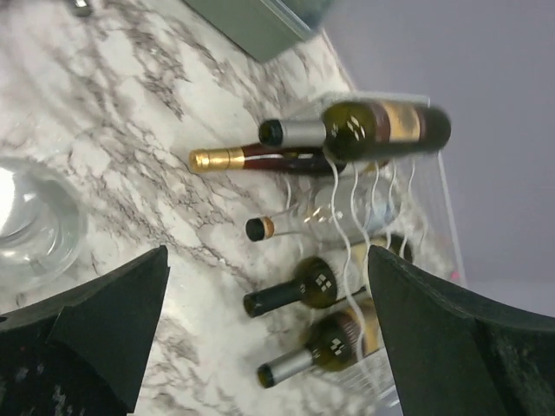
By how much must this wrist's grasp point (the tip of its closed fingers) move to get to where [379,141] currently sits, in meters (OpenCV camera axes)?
(0.118, -0.097, 0.235)

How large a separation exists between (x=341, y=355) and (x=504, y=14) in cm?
50.4

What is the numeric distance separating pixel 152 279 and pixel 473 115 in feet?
1.907

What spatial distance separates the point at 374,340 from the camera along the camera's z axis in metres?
0.475

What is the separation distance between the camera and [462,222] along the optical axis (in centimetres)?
68.2

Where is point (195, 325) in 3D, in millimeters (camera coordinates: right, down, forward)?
(-105, 142, 420)

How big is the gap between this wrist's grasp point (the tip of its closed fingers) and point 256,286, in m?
0.337

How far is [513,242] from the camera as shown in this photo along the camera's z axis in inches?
24.99

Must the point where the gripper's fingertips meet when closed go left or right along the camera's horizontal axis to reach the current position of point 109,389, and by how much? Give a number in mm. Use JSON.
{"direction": "left", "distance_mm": 44}

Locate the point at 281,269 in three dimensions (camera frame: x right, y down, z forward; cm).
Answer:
(0.2, 8.6, 50.0)

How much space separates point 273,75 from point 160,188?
10.16 inches

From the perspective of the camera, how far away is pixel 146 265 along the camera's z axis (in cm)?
12.6

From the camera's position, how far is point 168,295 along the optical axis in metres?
0.405

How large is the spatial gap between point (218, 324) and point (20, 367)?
1.276 feet

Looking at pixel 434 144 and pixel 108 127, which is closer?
pixel 108 127

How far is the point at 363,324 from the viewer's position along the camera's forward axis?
47.5 cm

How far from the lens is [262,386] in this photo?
0.415 m

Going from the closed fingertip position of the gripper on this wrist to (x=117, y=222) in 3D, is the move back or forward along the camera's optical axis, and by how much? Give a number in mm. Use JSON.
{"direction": "forward", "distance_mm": 234}

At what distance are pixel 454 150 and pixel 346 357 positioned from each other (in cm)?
40.6

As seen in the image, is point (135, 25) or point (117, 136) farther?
point (135, 25)

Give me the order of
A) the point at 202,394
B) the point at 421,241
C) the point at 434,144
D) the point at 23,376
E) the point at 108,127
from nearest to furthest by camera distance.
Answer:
the point at 23,376 < the point at 108,127 < the point at 202,394 < the point at 434,144 < the point at 421,241

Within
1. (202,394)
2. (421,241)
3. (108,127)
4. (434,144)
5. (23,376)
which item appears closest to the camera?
(23,376)

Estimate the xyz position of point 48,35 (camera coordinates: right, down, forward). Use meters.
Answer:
(-0.252, -0.191, 0.365)

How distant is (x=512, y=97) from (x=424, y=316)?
54.6 cm

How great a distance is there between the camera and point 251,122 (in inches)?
19.66

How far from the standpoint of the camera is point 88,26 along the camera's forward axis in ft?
1.276
